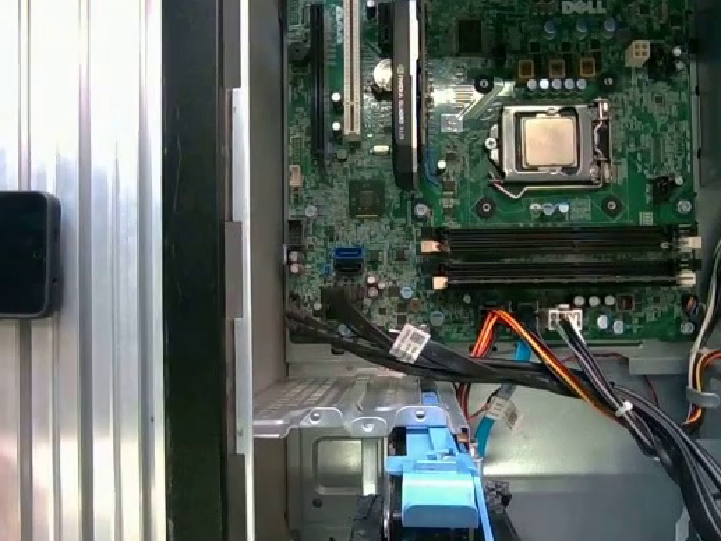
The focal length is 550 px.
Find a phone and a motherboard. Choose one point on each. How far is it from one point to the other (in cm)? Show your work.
Phone: pixel (4, 230), depth ≈ 34.2 cm
Motherboard: pixel (491, 154), depth ≈ 33.1 cm
Difference in the image plane ≈ 30.6 cm
Depth difference = 34.2 − 33.1 = 1.1 cm
Total distance = √(difference in the image plane² + depth difference²) = √(30.6² + 1.1²) = 30.6 cm
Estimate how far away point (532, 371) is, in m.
0.28
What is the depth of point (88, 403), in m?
0.35
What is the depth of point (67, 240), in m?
0.35
